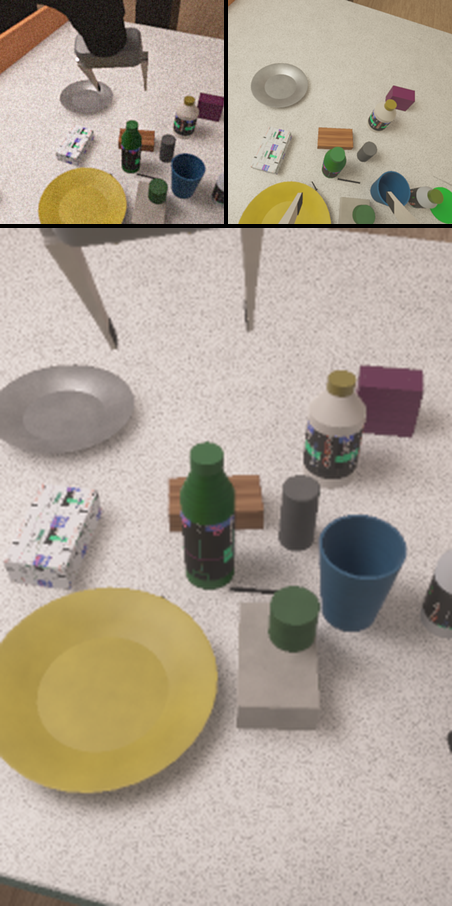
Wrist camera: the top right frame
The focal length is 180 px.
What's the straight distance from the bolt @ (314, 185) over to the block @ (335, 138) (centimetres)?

13.6 centimetres

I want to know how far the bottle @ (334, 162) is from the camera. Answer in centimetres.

36.3 centimetres

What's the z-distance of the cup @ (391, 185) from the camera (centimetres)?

46.3 centimetres

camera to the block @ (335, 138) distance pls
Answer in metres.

0.503 metres

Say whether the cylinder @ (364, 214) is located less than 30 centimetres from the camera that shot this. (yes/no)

no

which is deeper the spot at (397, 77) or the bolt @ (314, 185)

the spot at (397, 77)

